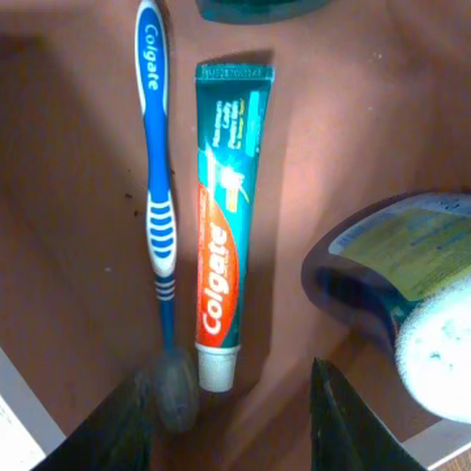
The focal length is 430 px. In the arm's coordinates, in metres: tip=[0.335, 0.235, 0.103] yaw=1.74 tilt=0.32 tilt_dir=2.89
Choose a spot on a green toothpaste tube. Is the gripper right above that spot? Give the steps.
Green toothpaste tube: pixel (232, 84)
Spot straight below the gripper: (185, 275)
Gap right in the image: about 0.020 m
Gap up in the image: about 0.087 m
Image right, in the arm's axes = (cos(yaw), sin(yaw)) = (cos(1.74), sin(1.74)) = (-0.168, 0.986)
Image up, in the arm's axes = (-sin(yaw), cos(yaw)) = (-0.986, -0.168)
Move = gap right * image right + gap up * image up = 0.020 * (-0.168, 0.986) + 0.087 * (-0.986, -0.168) = (-0.089, 0.005) m
Target = tip + move = (0.335, 0.235) + (-0.089, 0.005) = (0.246, 0.240) m
Distance to move = sqrt((-0.089)^2 + 0.005^2) = 0.089 m
Lined up (within 0.02 m)? 0.089 >= 0.02, so no
